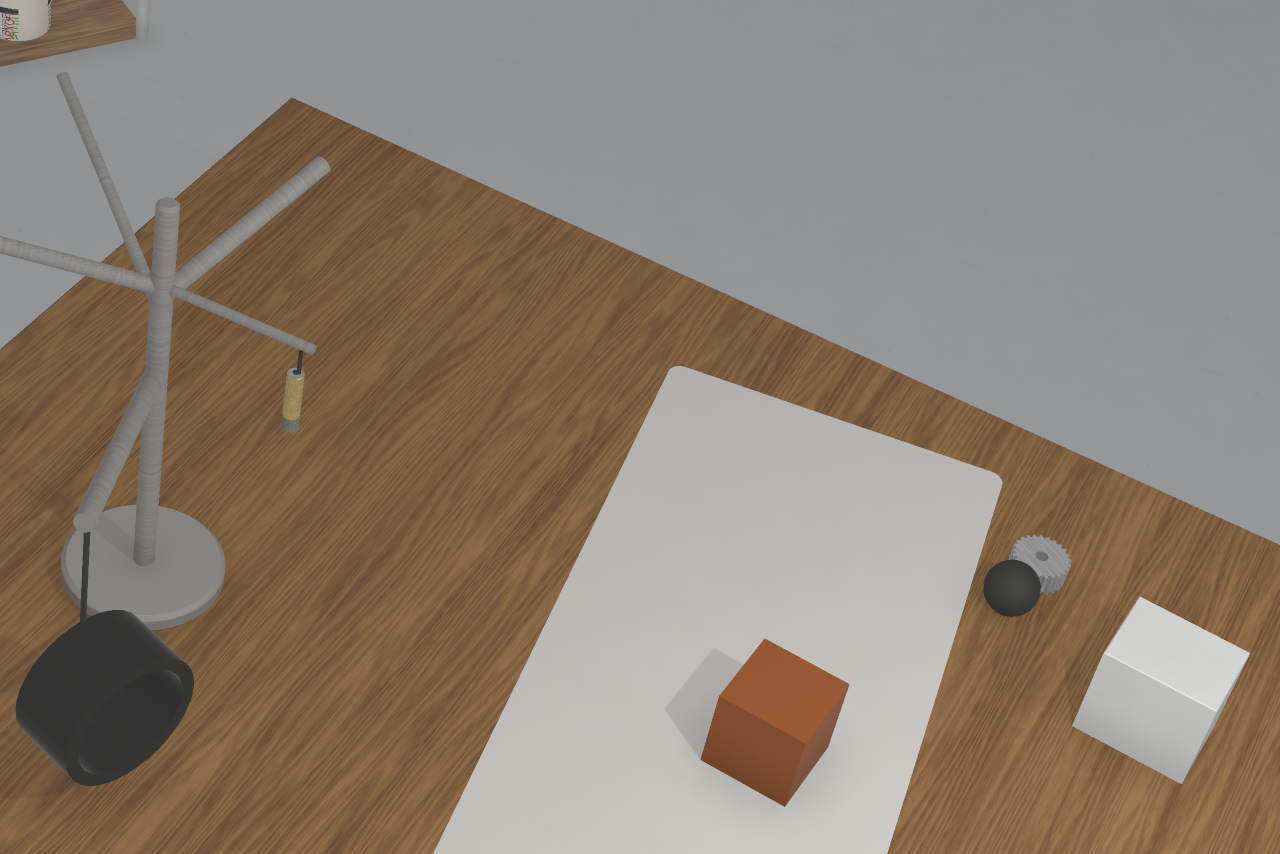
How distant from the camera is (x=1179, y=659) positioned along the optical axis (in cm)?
172.9

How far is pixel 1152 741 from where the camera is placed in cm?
174.2

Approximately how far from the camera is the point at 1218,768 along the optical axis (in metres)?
1.767

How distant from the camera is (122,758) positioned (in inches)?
61.61

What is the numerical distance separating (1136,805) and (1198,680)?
9.3cm

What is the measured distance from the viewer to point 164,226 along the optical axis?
152.2cm

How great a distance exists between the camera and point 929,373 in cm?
325.2

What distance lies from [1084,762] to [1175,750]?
0.060m

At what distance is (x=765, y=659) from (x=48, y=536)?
481 millimetres

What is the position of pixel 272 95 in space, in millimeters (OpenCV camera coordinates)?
(-481, -434, 3435)

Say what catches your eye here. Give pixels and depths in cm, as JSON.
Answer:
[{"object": "cube", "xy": [774, 722], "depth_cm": 164.2}, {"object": "ball", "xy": [1012, 588], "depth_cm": 181.1}]

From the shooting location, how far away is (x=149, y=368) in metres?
1.597

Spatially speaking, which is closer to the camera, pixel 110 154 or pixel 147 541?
pixel 147 541

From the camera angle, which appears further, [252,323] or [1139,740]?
[1139,740]

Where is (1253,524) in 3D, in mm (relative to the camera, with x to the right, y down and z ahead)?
(736, 117, 3150)

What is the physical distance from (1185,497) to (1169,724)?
1.475 m

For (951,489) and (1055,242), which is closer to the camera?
(951,489)

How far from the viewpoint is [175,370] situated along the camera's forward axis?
6.150 feet
